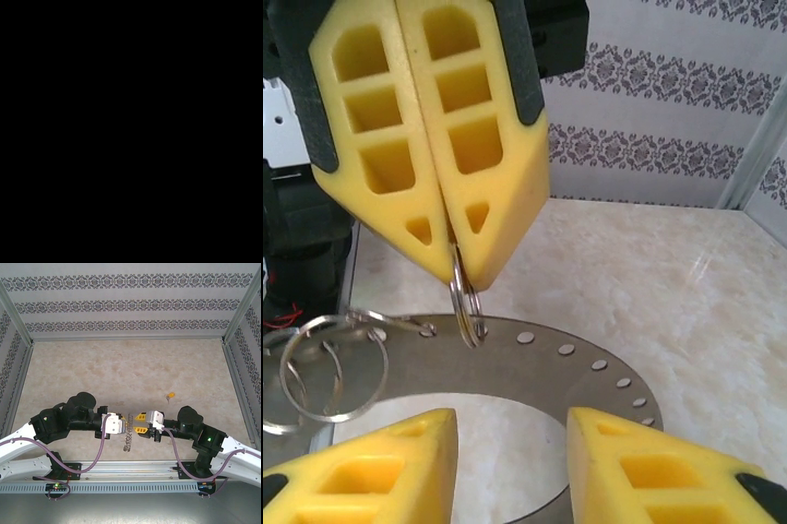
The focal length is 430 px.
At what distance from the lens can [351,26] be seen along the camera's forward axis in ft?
0.286

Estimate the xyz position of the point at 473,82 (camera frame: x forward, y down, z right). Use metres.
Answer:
(0.090, -0.038, -0.011)

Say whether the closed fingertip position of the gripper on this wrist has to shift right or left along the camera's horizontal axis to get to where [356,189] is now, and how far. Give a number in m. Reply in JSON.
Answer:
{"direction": "left", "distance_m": 0.033}

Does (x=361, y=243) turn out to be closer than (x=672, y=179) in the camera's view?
Yes

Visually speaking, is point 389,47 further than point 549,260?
No

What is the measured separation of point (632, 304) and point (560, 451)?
0.778 feet

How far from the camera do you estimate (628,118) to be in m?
0.753

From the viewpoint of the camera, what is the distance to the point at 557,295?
528 mm

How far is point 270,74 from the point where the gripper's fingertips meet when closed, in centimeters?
12.2

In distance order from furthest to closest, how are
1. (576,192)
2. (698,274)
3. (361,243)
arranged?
(576,192) > (698,274) > (361,243)

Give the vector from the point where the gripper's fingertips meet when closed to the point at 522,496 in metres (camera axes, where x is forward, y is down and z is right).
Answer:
(0.231, 0.143, 0.000)

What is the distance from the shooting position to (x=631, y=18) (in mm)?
651

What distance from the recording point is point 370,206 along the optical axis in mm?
89

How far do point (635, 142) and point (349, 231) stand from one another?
571 millimetres

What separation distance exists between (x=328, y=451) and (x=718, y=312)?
57.4 cm

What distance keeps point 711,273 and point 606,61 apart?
367 millimetres

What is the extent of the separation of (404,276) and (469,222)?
42.7 centimetres

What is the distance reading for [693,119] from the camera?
0.783 meters

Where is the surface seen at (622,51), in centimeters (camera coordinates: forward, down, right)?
(68.0, -33.1, 15.3)

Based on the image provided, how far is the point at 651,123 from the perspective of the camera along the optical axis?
0.769 m

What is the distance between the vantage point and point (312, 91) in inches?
3.48

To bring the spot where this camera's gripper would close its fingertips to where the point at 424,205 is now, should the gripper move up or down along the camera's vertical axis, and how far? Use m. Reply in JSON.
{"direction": "up", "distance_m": 0.048}

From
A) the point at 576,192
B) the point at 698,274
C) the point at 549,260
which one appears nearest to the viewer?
the point at 549,260

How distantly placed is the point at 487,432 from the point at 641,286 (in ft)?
1.011

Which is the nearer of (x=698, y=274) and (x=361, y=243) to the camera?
(x=361, y=243)

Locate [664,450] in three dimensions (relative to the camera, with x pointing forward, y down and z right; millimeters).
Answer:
(71, 31, 23)

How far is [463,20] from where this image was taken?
3.50 inches
